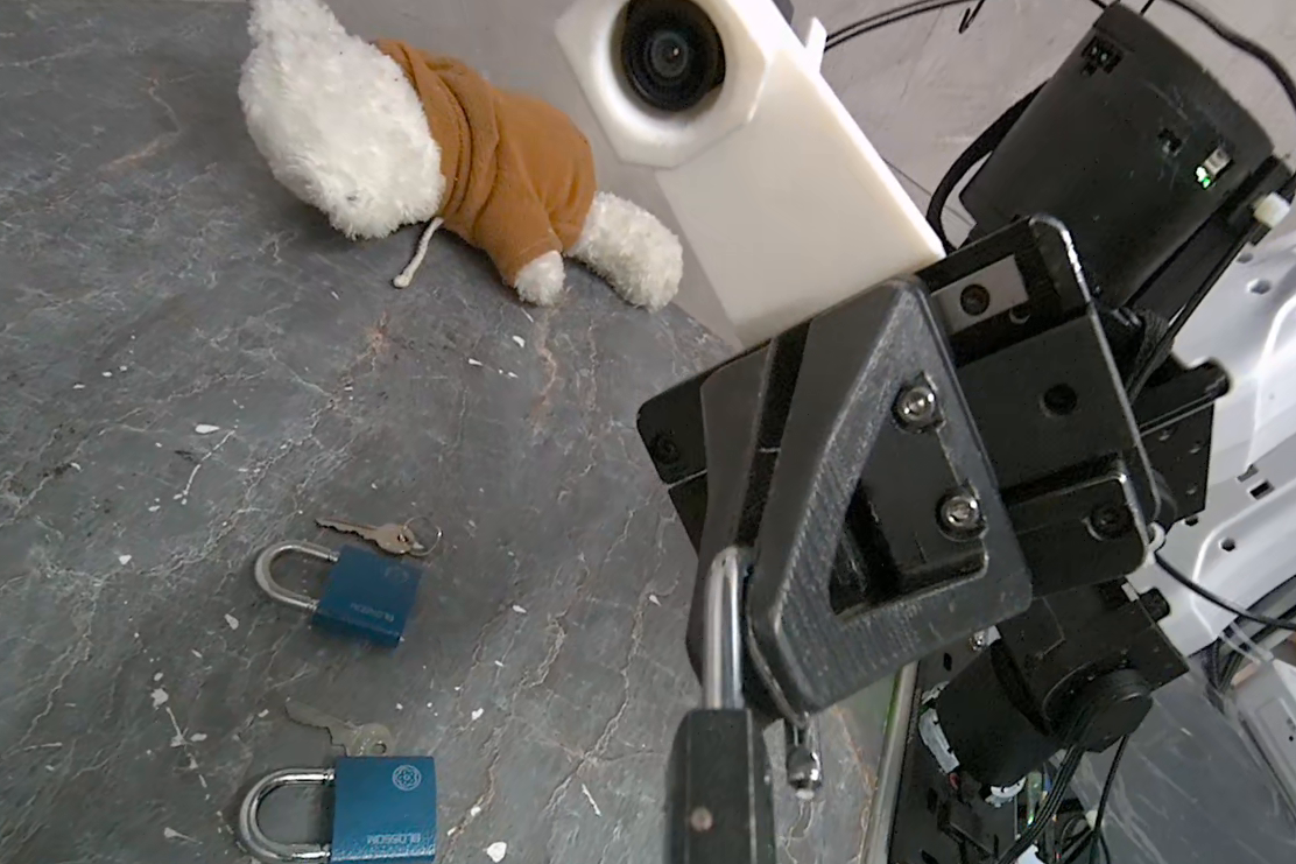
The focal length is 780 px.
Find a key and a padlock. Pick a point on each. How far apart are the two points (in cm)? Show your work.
Key: at (411, 539), depth ≈ 37.6 cm
Padlock: at (365, 606), depth ≈ 32.6 cm
Difference across the image ≈ 2.4 cm
Depth difference = 37.6 − 32.6 = 5.0 cm
Total distance = √(difference across the image² + depth difference²) = √(2.4² + 5.0²) = 5.5 cm
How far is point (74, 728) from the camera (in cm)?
25.9
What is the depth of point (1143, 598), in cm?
35.3
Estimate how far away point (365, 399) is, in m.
0.425
